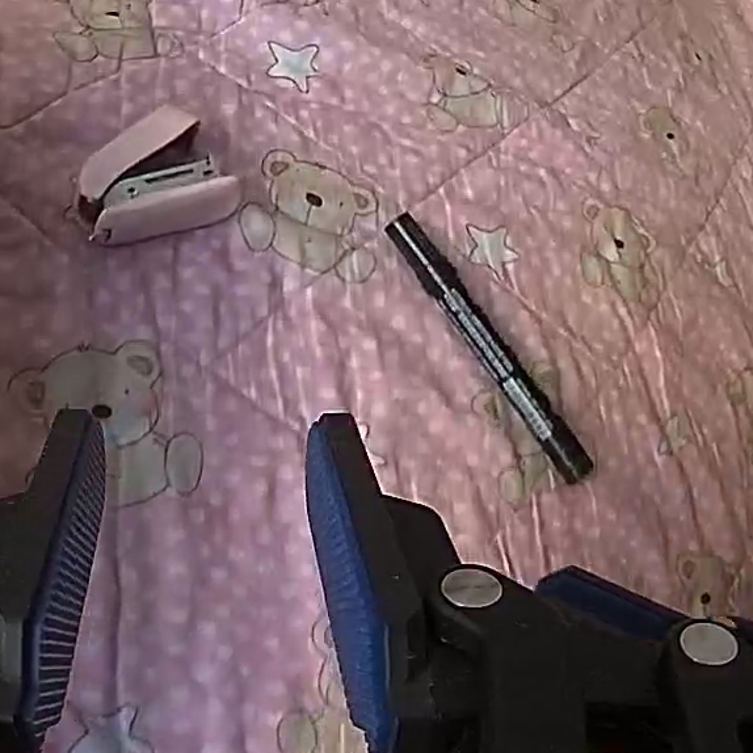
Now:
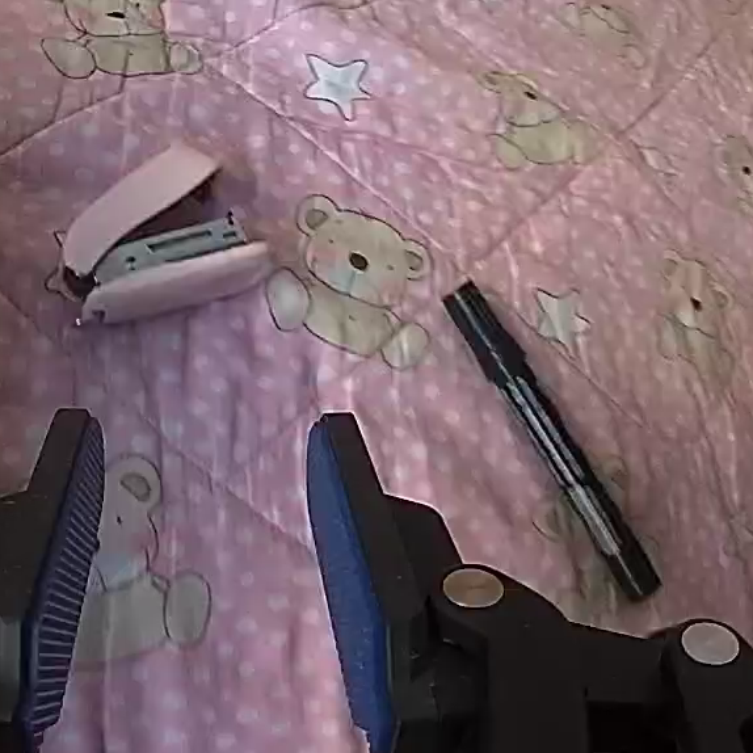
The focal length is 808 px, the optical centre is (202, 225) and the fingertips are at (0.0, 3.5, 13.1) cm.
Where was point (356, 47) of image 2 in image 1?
[308, 35]
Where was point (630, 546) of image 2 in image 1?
[563, 433]
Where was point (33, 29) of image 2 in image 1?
[46, 24]
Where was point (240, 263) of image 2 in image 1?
[216, 190]
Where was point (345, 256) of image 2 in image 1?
[303, 195]
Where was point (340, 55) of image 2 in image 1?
[295, 41]
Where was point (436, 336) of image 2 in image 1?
[381, 258]
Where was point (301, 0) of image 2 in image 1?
out of view
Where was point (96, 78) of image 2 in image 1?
[98, 60]
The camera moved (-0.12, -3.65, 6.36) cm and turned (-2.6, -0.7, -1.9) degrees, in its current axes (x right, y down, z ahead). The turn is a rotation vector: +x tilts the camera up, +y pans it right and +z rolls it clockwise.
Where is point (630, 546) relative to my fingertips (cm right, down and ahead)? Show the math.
In image 1: (563, 433)
Lens distortion: too large to triangulate
Depth by eye ≈ 23.6 cm
Right of the camera ≈ 14.9 cm
Down from the camera ≈ 11.1 cm
From the fingertips = (right, down, depth) - fingertips = (14.9, 11.1, 23.6) - (0.0, 3.5, 13.1) = (14.9, 7.6, 10.5) cm
Between the fingers? no
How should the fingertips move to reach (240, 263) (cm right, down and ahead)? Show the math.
In image 1: (216, 190)
Lens distortion: small
With the camera's turn undone = (216, 190) rotated by (2.6, 0.7, 1.9) degrees = (228, 154)
Disparity in y = 154 - 263 = -109 px
Pixels from centre = 154 - 225 = -71 px
Depth = (focal length * move down - pixels from centre * move ahead) / disparity = (808 * (-3.65) - (-71) * 6.36) / (-109) = (-2949.2 - (-451.56)) / (-109) = -2497.64 / (-109) = 22.9 cm
Right of the camera = (x - centre x) * depth / focal length = (240 - 202) * 22.9 / 808 = 1.1 cm
Down from the camera = (y - centre y) * depth / focal length = (263 - 225) * 22.9 / 808 = 1.1 cm
From the fingertips = (right, down, depth) - fingertips = (1.1, 1.1, 22.9) - (0.0, 3.5, 13.1) = (1.1, -2.4, 9.8) cm
Between the fingers? no
